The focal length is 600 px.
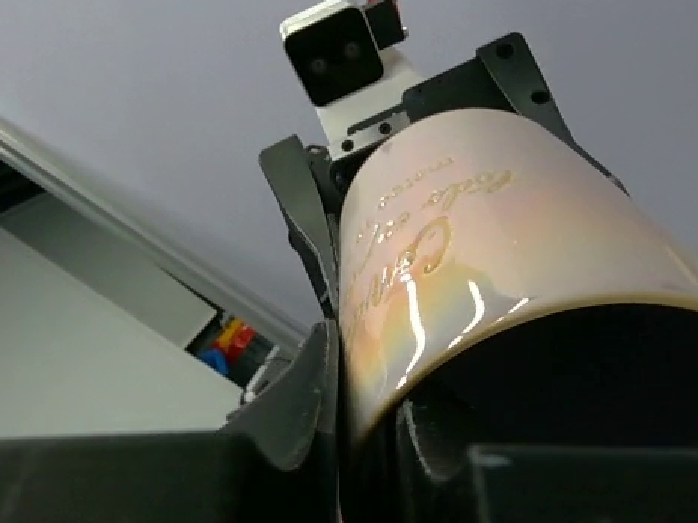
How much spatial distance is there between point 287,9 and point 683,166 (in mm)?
450

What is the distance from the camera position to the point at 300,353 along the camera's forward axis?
122 millimetres

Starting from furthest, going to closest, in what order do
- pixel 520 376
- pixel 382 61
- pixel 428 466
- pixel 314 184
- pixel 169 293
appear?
pixel 169 293 > pixel 382 61 > pixel 314 184 > pixel 520 376 > pixel 428 466

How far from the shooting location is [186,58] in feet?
2.282

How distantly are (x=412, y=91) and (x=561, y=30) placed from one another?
1.260 ft

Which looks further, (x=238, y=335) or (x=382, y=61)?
(x=238, y=335)

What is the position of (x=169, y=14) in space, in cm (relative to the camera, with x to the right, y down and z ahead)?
(-20.4, -28.2, 67.6)

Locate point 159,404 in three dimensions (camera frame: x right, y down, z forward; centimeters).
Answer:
(-94.4, 71.3, 299.0)

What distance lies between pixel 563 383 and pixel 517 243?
0.071 meters

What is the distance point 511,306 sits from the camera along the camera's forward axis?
0.095 meters

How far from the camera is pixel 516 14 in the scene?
1.883ft

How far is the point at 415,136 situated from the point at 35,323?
10.831 feet

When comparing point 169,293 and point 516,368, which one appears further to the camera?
point 169,293

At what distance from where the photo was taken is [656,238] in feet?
0.360

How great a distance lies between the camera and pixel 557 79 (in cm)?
59.2

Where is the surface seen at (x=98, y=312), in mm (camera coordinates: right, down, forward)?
(-1327, 272, 3191)

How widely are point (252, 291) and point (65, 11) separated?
41.7 centimetres

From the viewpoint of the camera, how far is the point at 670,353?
14.2 centimetres

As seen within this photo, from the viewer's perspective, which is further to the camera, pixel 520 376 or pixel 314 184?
pixel 314 184

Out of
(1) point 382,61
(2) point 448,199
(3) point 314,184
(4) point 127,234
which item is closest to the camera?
(2) point 448,199

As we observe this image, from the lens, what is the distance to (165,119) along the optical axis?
0.744m

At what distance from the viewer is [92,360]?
301.6 centimetres
